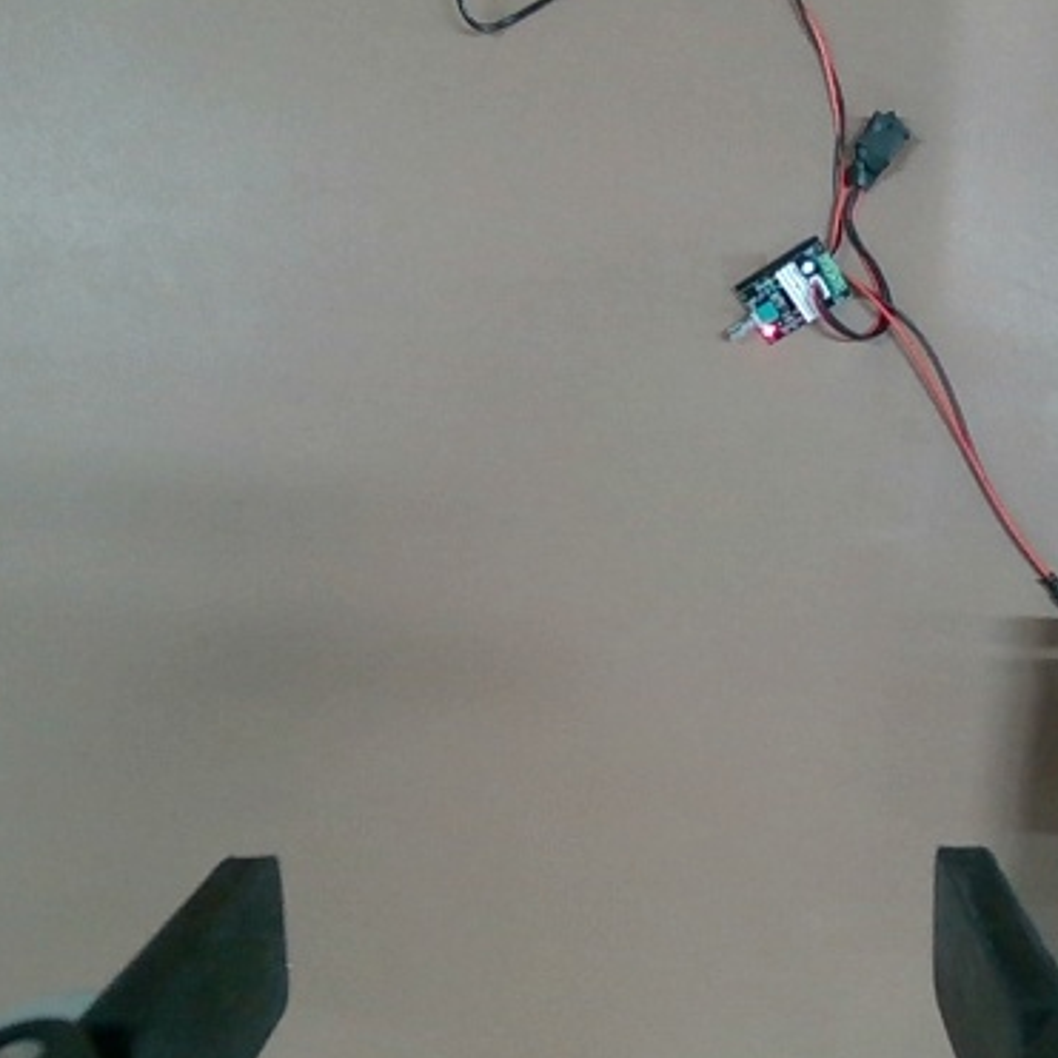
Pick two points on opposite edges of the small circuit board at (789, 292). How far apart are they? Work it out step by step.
True span ≈ 6.5 cm
Edges: (728, 332), (836, 263)
Span in the image = √((836 - 728)² + (332 - 263)²) = 128 px
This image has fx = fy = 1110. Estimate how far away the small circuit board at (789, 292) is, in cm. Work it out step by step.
Depth = focal length × true span / span in the image = 1110 × 6.5 / 128 = 56.4 cm
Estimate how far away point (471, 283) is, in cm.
56.5
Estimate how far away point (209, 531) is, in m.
0.574
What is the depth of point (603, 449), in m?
0.573
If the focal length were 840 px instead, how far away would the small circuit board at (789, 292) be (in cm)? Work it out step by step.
Depth = focal length × true span / span in the image = 840 × 6.5 / 128 = 42.7 cm
